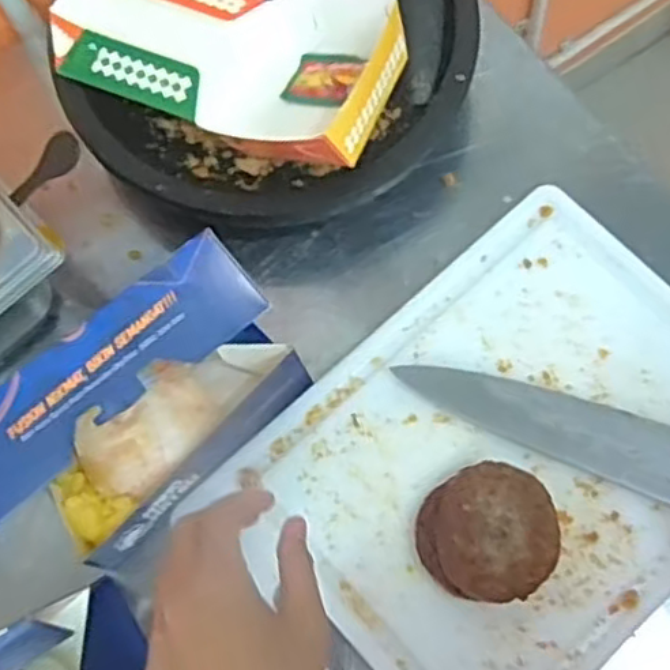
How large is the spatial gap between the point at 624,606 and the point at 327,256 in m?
0.304

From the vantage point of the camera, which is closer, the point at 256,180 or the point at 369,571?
the point at 369,571

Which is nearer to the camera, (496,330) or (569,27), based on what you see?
(496,330)

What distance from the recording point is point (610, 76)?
4.951ft

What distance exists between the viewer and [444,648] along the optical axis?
19.82 inches

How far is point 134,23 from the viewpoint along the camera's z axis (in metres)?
0.598

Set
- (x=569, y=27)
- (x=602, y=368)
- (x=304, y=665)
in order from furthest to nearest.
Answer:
(x=569, y=27)
(x=602, y=368)
(x=304, y=665)

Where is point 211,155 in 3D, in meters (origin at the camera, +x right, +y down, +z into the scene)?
(-0.084, -0.123, 0.596)

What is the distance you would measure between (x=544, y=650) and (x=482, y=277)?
24.3cm

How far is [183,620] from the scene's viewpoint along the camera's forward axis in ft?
1.212

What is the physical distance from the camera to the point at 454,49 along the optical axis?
0.591 meters

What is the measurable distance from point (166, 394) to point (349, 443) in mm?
118

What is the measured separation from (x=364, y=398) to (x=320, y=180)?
0.151m

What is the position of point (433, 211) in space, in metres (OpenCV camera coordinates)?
(0.072, -0.089, 0.614)

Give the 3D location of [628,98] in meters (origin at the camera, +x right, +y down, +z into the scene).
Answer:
(0.532, -0.427, 1.526)

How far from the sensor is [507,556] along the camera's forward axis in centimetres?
49.2

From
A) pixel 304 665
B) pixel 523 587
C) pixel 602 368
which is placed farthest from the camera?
pixel 602 368

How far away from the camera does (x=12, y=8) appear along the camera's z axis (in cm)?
71.2

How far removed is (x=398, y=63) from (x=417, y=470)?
0.262 meters

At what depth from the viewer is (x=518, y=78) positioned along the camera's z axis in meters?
0.625

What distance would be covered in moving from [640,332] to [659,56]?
1228 millimetres

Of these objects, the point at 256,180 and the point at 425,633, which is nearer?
the point at 425,633

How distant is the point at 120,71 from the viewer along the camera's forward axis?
0.582 m
